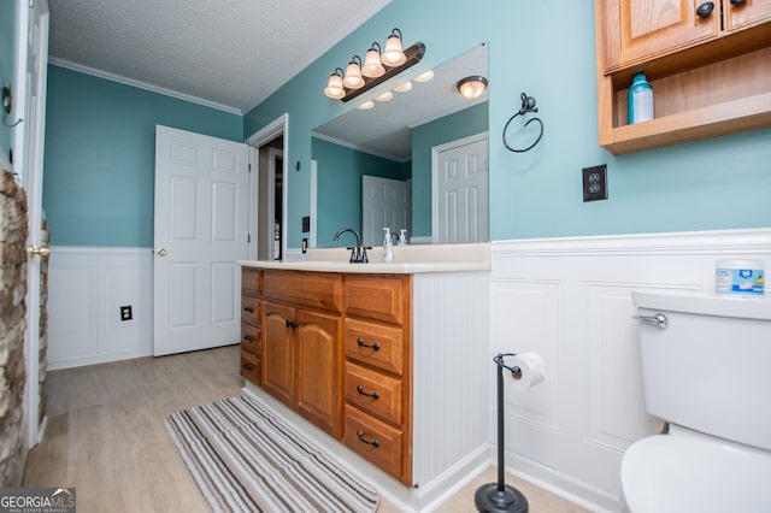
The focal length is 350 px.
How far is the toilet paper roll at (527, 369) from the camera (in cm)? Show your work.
Edge pixels: (504, 363), (544, 363)
Actual size ≈ 12.9 cm
Size in the image = 544 − 504 = 40 px
Distance = focal length × actual size / size in the image = 350 × 12.9 / 40 = 112.9 cm
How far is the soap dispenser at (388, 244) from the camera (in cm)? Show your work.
Edge pixels: (387, 227), (388, 262)
Actual size ≈ 18.9 cm
Size in the image = √((388 − 387)² + (262 − 227)²) = 35 px
Distance = focal length × actual size / size in the image = 350 × 18.9 / 35 = 189.0 cm
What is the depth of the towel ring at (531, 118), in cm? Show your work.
Edge pixels: (534, 97), (506, 149)
Actual size ≈ 23.2 cm
Size in the image = √((534 − 506)² + (149 − 97)²) = 59 px
Distance = focal length × actual size / size in the image = 350 × 23.2 / 59 = 137.6 cm
